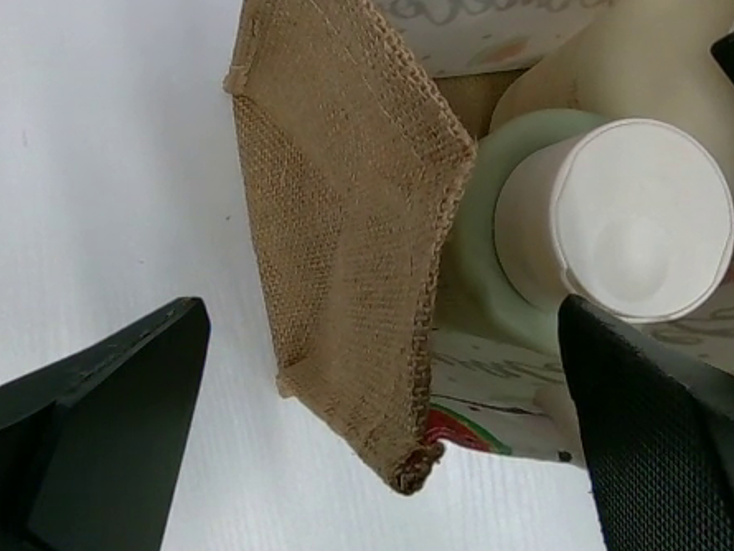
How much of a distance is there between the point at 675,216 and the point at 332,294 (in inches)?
4.69

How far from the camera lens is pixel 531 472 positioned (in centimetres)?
30.4

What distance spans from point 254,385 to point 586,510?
0.168 metres

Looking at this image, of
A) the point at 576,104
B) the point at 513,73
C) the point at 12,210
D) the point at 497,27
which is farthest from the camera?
the point at 513,73

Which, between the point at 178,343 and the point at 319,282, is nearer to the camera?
the point at 178,343

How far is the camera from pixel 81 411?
0.092 m

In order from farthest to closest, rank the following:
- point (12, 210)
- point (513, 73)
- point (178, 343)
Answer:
point (513, 73) > point (12, 210) > point (178, 343)

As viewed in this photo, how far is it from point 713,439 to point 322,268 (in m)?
0.175

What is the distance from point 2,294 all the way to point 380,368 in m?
0.175

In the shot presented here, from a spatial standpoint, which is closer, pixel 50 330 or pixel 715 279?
pixel 715 279

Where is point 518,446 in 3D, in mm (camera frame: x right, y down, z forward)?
(35, 39, 149)

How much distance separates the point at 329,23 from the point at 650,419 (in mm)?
108

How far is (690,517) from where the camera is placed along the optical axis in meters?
0.087

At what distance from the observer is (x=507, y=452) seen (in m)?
0.143

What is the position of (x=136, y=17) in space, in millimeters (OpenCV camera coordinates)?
(-99, -110, 268)

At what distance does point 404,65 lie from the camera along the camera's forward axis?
0.133m

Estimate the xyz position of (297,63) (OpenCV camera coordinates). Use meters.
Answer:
(-0.020, -0.062, 0.186)

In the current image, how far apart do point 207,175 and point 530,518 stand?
8.39 inches

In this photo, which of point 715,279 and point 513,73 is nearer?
point 715,279

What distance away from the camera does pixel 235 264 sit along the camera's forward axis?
0.902 feet

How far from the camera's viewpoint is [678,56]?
0.601ft

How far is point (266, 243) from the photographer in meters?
0.267

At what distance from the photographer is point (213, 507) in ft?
0.889
